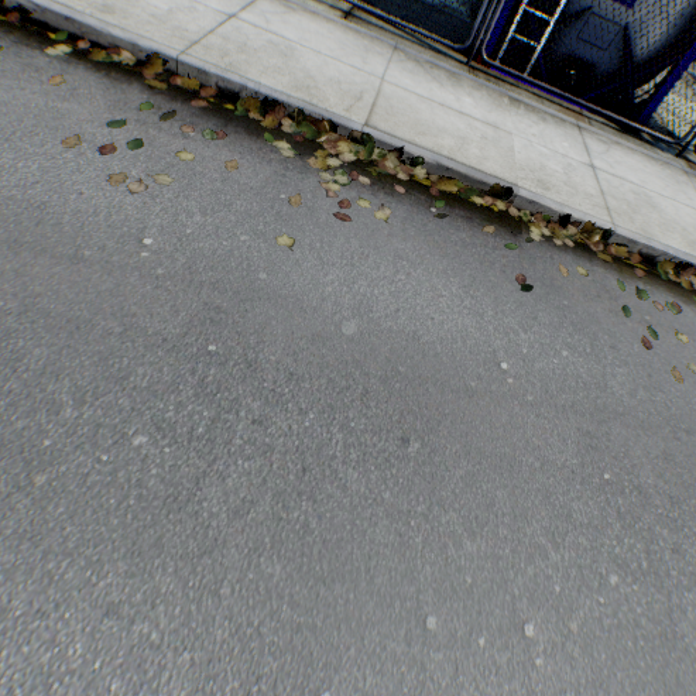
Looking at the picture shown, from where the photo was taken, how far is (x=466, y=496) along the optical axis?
258 centimetres

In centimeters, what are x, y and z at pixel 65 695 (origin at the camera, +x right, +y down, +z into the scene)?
(-101, 125, 172)

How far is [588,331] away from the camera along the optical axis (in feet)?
12.6

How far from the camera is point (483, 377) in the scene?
3.19 meters

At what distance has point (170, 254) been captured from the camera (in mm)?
3139

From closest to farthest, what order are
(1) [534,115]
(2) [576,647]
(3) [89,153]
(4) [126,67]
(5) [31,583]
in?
(5) [31,583], (2) [576,647], (3) [89,153], (4) [126,67], (1) [534,115]

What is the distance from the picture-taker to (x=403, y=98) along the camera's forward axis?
210 inches

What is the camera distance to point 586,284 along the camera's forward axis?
14.1 feet

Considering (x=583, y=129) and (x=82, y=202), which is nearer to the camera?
(x=82, y=202)

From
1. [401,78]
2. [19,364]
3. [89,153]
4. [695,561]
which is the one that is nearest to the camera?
[19,364]

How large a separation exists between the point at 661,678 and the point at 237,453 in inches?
97.5

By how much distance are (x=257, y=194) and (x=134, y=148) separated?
99 centimetres

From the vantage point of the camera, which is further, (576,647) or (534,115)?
(534,115)

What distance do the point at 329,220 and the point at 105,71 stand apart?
8.45 ft

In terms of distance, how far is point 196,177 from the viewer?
12.2ft

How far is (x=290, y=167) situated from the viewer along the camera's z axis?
416cm

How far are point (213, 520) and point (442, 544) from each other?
1.17m

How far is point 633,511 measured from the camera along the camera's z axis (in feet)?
9.19

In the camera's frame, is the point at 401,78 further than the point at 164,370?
Yes

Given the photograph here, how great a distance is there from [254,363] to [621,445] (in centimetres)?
263

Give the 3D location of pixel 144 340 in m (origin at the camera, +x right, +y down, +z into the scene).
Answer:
(-1.15, -0.04, 2.69)

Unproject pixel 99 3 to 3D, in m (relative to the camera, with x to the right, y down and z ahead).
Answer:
(-2.44, -3.42, 4.66)

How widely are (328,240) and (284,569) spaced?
2.44 meters
